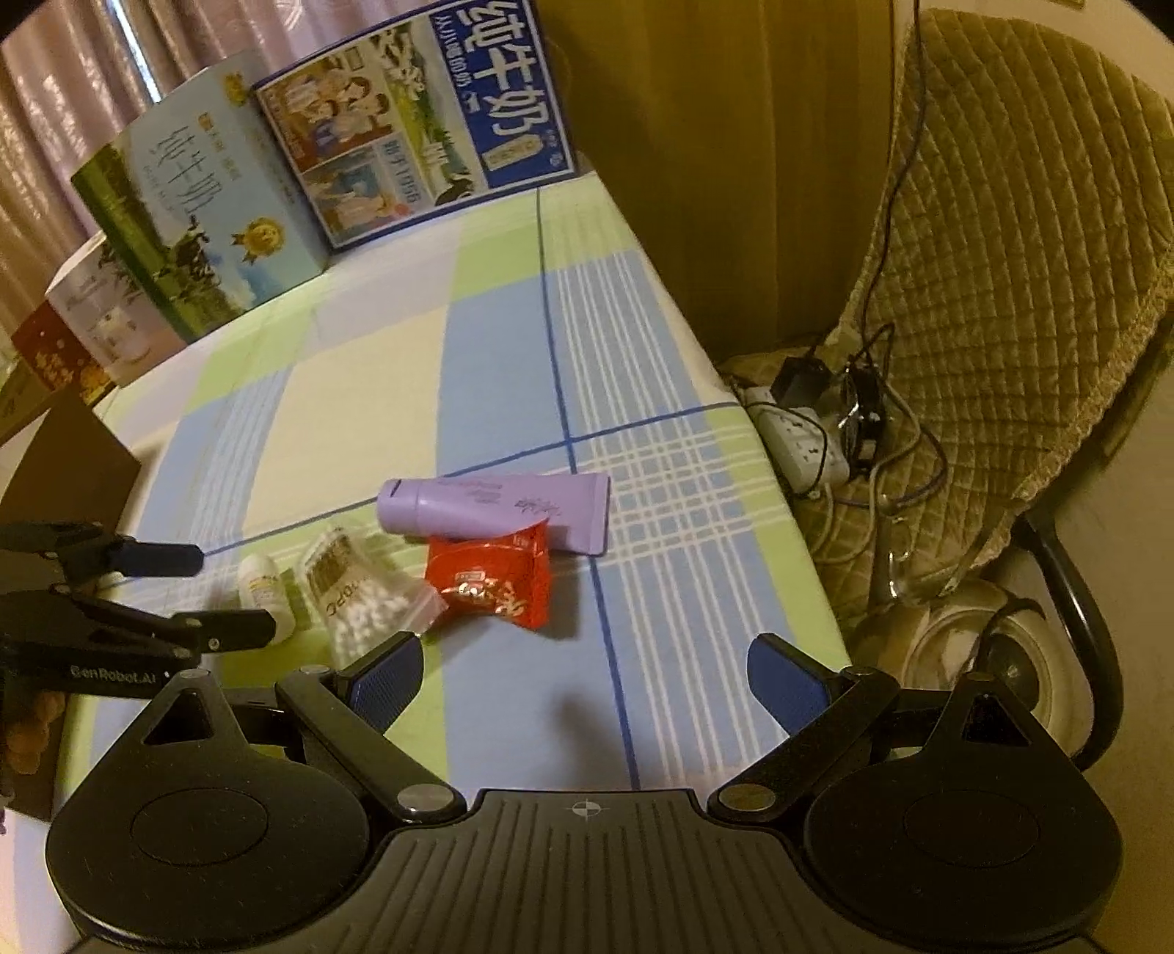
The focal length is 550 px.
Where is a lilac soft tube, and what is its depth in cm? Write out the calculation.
Position in the image: (458, 508)
Edges: (376, 501), (607, 515)
Span in pixels = sqrt((607 - 376)**2 + (515 - 501)**2) = 231 px
Physical span ~ 11.2 cm
Distance = focal length * physical span / span in pixels = 550 * 11.2 / 231 = 26.7 cm
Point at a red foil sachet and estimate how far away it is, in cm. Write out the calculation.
Position in the image: (503, 574)
Edges: (431, 584), (550, 574)
Span in pixels = sqrt((550 - 431)**2 + (584 - 574)**2) = 119 px
Physical span ~ 5.1 cm
Distance = focal length * physical span / span in pixels = 550 * 5.1 / 119 = 23.6 cm
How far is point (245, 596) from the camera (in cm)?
24.6
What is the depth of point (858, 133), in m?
0.555
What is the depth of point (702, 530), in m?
0.243
